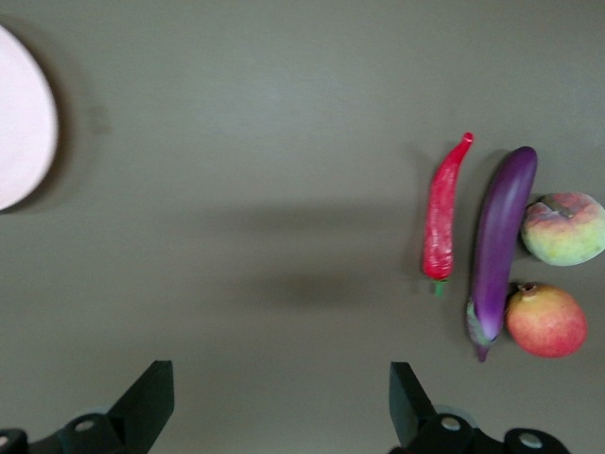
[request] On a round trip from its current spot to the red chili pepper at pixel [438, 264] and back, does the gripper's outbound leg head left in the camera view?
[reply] No
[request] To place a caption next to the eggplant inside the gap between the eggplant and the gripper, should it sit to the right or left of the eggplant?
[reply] Left
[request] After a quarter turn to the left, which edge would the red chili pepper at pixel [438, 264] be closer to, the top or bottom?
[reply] Top
